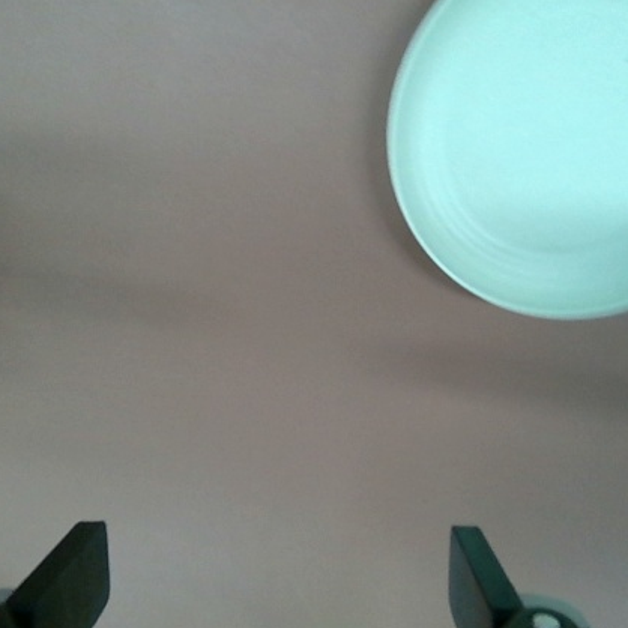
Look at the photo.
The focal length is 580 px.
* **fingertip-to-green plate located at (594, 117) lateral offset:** right by 178 mm
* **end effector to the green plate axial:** 205 mm
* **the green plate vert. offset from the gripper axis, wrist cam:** up by 164 mm
